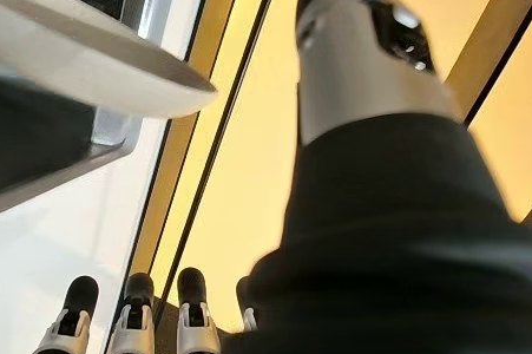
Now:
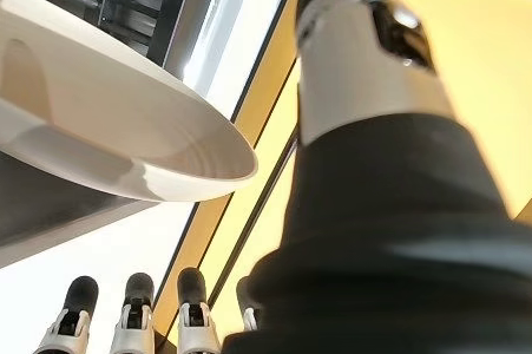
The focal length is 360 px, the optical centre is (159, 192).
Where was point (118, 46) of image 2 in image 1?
[77, 6]
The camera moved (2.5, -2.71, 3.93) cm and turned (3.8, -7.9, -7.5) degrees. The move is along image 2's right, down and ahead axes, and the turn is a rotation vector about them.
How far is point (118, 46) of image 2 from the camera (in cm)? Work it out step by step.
Same point in image 1: (77, 6)
Lens distortion: small
Without the rotation = (77, 6) rotated by (-3.8, 7.9, 7.5) degrees = (152, 33)
Shift in x = 152 - 118 = 34 px
Pixels from centre = 152 - 159 = -7 px
Depth = (focal length * move right - pixels from centre * move ahead) / shift = (360 * 2.5 - (-7) * 3.93) / 34 = (900 - (-27.51)) / 34 = 927.51 / 34 = 27.3 cm
